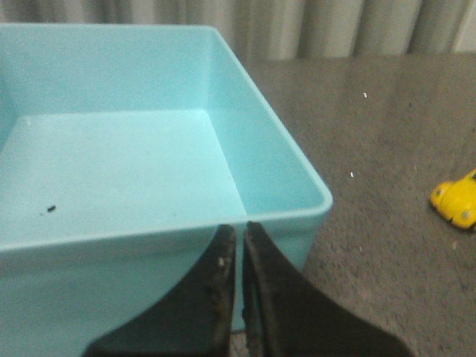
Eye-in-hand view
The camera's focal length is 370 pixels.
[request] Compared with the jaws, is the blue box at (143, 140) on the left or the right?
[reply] left
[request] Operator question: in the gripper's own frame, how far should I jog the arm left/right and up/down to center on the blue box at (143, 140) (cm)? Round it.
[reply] 10 cm to the left, then 4 cm down
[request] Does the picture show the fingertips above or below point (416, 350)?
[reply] above
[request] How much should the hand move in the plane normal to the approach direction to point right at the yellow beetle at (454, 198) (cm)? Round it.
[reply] 20 cm to the right, then 8 cm down
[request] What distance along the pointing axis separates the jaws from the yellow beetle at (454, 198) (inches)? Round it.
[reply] approximately 8 in
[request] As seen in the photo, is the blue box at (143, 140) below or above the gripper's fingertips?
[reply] above
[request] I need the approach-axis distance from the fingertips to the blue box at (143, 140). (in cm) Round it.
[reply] approximately 28 cm
